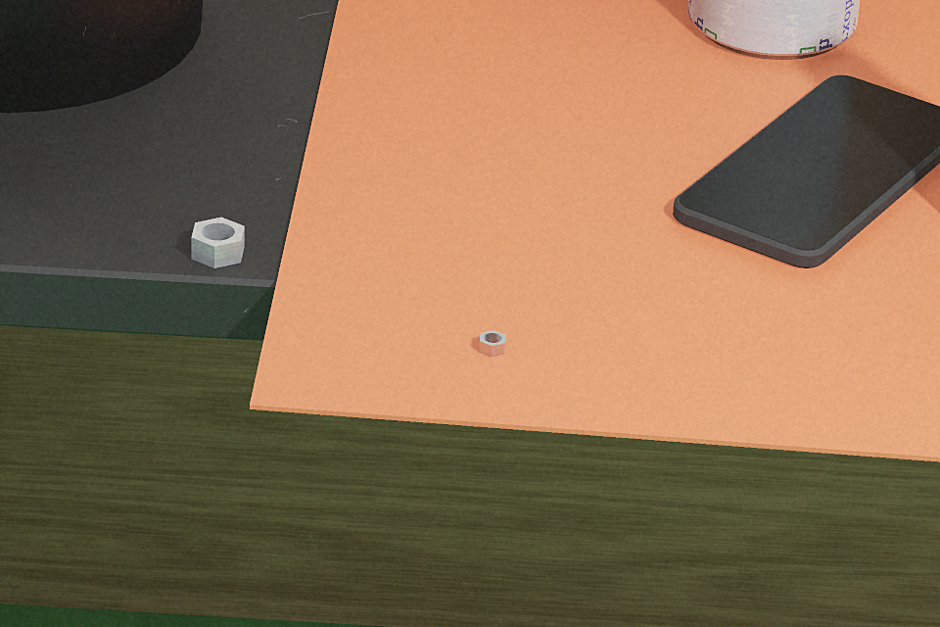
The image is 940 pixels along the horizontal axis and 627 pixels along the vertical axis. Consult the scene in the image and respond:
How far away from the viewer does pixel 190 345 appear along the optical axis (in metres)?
2.219

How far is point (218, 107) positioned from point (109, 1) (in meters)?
0.065

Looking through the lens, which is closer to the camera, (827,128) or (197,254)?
(197,254)

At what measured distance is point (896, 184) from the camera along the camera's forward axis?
144.3 centimetres

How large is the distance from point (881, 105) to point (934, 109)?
0.87 inches

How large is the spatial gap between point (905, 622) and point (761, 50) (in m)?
0.848

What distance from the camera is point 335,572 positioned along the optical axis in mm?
2308

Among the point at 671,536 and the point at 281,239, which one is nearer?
the point at 281,239

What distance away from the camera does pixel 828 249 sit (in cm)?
140.1

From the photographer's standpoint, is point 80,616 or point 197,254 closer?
point 197,254

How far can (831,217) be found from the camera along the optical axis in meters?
1.419

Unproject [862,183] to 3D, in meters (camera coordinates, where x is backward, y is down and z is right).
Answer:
(-1.442, -0.052, 0.158)

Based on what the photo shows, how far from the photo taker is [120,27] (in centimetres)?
148.0

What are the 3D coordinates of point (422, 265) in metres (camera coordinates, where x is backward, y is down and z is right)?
(-1.390, -0.018, -0.018)

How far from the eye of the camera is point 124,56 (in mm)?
1489

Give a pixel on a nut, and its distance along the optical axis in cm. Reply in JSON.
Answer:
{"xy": [217, 242], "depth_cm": 138.2}

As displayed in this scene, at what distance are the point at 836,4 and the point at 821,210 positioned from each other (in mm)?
146

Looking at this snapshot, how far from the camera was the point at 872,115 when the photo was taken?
58.68 inches
